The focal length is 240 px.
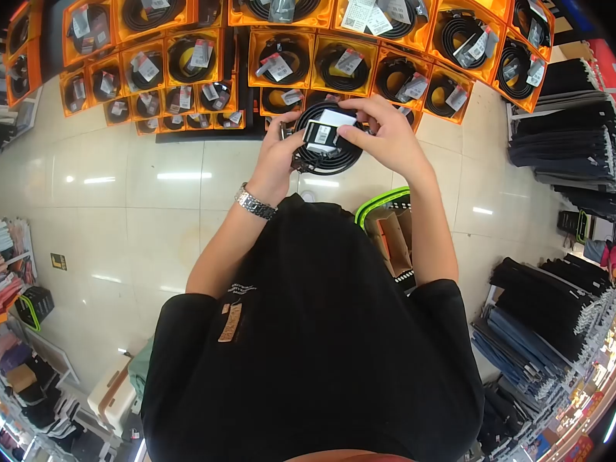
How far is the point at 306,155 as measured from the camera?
1.088 ft

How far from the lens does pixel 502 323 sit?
1473mm

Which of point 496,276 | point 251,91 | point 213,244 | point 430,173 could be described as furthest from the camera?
point 496,276

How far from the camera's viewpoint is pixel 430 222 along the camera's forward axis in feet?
1.017

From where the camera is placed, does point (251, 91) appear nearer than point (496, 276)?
Yes

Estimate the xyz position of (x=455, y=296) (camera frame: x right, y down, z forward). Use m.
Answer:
(0.240, 0.103, 0.321)

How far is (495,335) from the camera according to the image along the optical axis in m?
1.490

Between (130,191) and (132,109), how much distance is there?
2.716 feet

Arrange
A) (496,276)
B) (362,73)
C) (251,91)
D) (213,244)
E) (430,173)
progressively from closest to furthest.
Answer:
1. (430,173)
2. (213,244)
3. (362,73)
4. (251,91)
5. (496,276)

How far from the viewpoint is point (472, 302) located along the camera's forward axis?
6.205 ft

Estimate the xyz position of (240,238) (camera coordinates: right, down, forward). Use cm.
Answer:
(-9.8, 1.1, 33.7)

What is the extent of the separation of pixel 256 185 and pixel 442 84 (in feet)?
1.976

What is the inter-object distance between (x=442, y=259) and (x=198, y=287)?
39.1cm

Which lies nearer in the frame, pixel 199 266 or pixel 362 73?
pixel 199 266

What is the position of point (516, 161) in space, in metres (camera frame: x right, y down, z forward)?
(1.908, -0.654, 1.464)

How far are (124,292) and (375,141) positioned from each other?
2029mm

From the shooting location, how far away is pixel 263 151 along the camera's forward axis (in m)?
0.319

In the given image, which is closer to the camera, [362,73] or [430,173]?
[430,173]

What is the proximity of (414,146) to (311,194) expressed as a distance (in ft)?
3.941

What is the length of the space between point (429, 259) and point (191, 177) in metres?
1.381

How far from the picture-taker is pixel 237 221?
0.329 metres

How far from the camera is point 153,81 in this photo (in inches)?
17.44

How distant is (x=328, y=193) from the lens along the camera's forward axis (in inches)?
59.27
